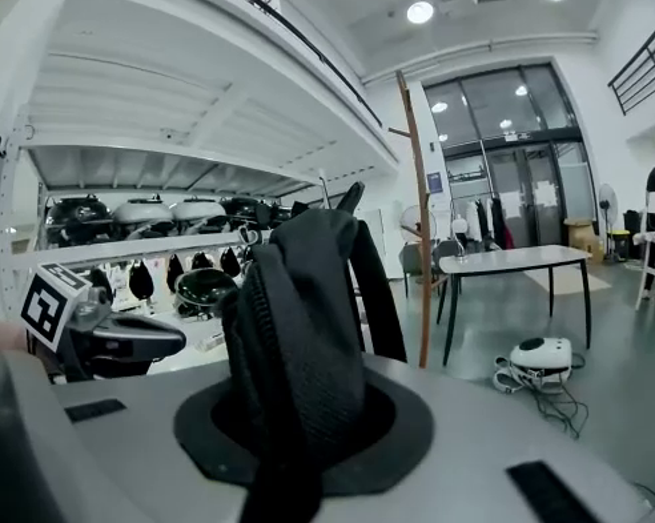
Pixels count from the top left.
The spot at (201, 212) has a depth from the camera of 0.9 m.
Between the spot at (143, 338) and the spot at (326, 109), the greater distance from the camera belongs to the spot at (326, 109).
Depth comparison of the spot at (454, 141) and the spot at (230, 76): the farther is the spot at (454, 141).
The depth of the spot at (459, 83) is 3.4 m.
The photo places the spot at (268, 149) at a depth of 2.9 m.
